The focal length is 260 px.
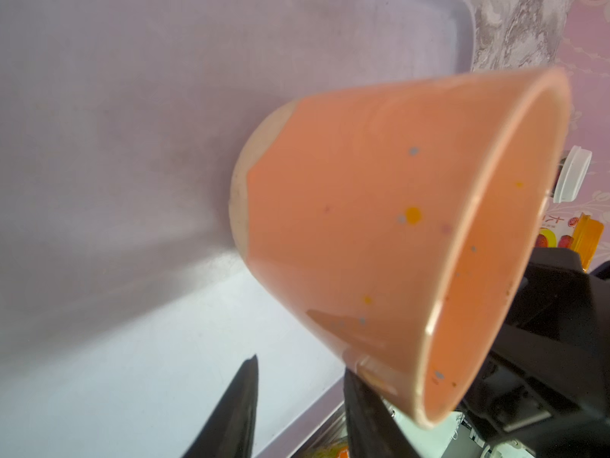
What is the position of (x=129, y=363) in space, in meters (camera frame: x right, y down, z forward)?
(-0.073, 0.052, 0.106)

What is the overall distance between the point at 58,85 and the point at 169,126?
2.9 cm

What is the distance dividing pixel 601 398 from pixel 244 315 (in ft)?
0.478

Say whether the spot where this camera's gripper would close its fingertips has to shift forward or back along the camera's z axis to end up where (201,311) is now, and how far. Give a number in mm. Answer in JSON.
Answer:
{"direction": "forward", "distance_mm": 27}

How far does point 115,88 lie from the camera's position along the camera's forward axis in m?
0.079

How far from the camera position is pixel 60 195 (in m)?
0.078

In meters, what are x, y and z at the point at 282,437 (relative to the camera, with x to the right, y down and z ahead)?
(-0.017, 0.142, 0.190)

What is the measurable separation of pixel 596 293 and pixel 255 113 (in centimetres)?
17.8

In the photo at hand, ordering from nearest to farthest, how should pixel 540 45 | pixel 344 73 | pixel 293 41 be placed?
1. pixel 293 41
2. pixel 344 73
3. pixel 540 45

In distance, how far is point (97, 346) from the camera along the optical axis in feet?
0.318

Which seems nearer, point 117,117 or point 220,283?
point 117,117

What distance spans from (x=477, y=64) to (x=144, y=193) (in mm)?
299

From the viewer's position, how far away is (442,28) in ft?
0.600

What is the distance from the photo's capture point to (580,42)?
1.400 feet

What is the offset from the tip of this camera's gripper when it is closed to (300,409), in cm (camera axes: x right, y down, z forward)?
(-0.1, 8.1, 10.6)

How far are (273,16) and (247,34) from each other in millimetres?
15

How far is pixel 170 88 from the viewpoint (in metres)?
0.089

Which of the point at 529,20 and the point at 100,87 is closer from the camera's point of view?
the point at 100,87

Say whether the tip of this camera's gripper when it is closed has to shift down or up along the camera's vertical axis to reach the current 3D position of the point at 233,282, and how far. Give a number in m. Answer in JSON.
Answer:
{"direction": "up", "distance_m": 0.024}

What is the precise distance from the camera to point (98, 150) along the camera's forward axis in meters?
0.081

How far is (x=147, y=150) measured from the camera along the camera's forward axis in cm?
9.0

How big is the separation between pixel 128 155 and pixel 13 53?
0.033 metres

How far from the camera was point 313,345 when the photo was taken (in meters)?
0.189

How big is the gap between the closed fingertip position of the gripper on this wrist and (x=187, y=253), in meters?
0.064

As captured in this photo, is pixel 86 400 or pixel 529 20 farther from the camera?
pixel 529 20

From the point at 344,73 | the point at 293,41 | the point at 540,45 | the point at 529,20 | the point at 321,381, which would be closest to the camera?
the point at 293,41

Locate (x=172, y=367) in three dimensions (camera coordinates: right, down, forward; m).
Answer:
(-0.062, 0.060, 0.120)
